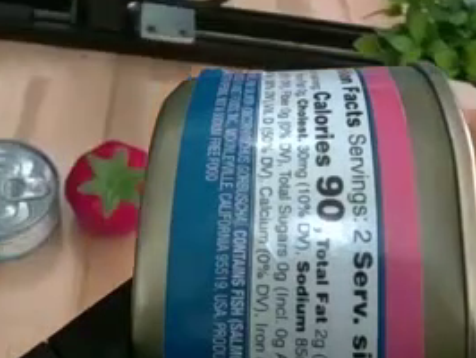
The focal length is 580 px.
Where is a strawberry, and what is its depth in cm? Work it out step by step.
Position in the image: (110, 172)
Opposite edges: (96, 234), (111, 140)
Size in pixels = √((111 - 96)² + (234 - 140)²) = 95 px
True size ≈ 6.3 cm
Depth = focal length × true size / size in pixels = 580 × 6.3 / 95 = 38.5 cm
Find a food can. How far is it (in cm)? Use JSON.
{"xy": [312, 308], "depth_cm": 7.1}
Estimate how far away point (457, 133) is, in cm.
7.9
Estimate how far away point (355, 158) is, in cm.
7.7
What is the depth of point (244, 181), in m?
0.076
